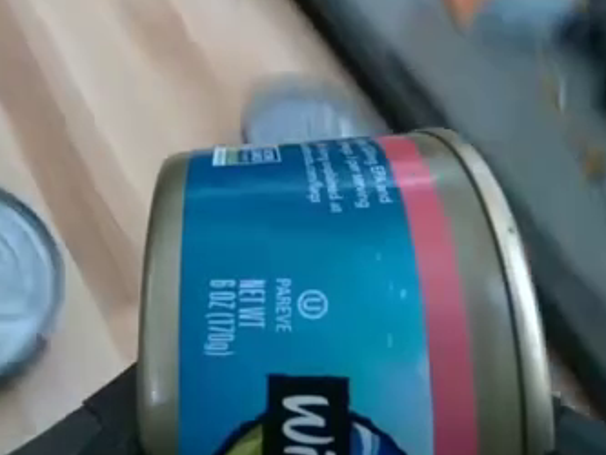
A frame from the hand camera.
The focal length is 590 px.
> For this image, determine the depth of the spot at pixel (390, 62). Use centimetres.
42.7
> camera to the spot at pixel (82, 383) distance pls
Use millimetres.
229
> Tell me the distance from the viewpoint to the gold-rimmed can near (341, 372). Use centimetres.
6.7
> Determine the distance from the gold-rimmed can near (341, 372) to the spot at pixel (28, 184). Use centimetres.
24.2
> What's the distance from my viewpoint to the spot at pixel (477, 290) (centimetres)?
7.1
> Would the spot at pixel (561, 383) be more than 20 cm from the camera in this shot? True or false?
true
